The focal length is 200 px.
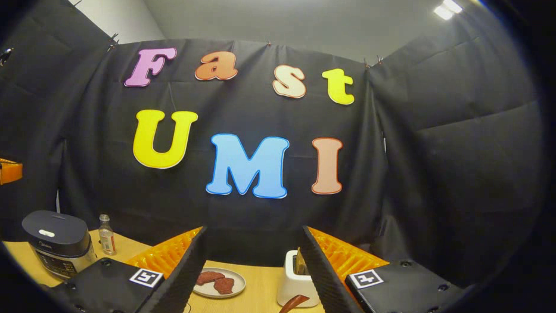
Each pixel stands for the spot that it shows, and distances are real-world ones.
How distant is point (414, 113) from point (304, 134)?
0.58 meters

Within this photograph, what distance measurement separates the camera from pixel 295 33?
2.15 metres

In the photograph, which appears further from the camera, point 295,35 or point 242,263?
point 295,35

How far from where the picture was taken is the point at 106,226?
446 mm

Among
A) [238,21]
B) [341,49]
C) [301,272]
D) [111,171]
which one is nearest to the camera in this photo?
[301,272]

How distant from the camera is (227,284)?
0.49 meters

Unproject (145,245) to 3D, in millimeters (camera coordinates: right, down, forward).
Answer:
(-594, 483, 633)

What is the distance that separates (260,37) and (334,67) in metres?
1.90

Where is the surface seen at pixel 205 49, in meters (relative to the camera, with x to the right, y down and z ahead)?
(-0.429, -0.750, 0.952)

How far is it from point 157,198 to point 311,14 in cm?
268.9

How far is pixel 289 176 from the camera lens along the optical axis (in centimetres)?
86.8

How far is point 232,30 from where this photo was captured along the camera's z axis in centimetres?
215.1

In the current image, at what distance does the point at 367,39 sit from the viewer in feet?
6.49

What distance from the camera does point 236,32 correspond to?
220.5 centimetres

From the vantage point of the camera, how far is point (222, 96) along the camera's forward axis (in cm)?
90.0

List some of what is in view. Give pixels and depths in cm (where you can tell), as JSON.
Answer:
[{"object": "rice cooker", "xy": [58, 242]}, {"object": "small bottle", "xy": [106, 234], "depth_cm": 43.2}, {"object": "white chopstick holder", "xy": [294, 287], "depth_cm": 38.1}, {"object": "wooden table", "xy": [255, 303]}, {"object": "plate", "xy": [238, 281], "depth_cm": 52.0}]

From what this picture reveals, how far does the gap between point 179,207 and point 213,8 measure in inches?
106.76

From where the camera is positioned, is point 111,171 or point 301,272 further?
point 111,171
